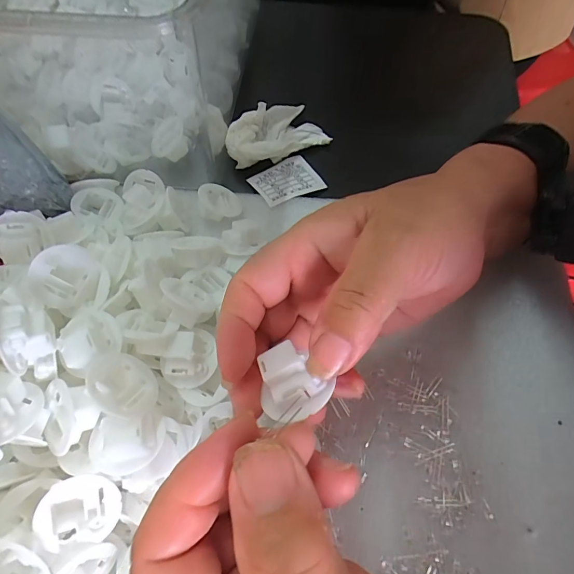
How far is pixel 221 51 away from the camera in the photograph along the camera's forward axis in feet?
1.019

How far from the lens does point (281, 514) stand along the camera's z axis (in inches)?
3.57

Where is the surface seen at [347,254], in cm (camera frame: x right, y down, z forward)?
(2.5, -1.3, 15.6)

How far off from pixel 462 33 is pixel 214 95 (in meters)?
0.326

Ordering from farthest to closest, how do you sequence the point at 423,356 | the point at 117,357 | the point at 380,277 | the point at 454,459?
the point at 423,356, the point at 454,459, the point at 117,357, the point at 380,277

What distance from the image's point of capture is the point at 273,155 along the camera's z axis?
30.9 centimetres

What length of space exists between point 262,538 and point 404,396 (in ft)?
0.499

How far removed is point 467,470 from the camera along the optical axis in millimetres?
204

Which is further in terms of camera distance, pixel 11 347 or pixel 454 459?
pixel 454 459

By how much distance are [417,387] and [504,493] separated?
0.067m

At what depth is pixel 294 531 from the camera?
0.291ft

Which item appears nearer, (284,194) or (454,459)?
(454,459)

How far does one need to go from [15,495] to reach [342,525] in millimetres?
155

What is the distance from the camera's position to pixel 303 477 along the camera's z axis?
9.7cm

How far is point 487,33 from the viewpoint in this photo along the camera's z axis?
0.452 m

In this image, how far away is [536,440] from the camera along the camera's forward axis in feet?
0.696

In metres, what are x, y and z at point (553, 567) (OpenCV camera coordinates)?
(0.133, 0.140, 0.189)

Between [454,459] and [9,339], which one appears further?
[454,459]

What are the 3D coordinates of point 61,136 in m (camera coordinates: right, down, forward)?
(-0.162, -0.108, 0.271)

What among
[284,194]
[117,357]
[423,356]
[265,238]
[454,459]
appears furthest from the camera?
[284,194]

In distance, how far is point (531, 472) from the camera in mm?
206

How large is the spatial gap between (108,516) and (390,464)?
143mm

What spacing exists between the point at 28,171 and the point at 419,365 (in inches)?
10.71
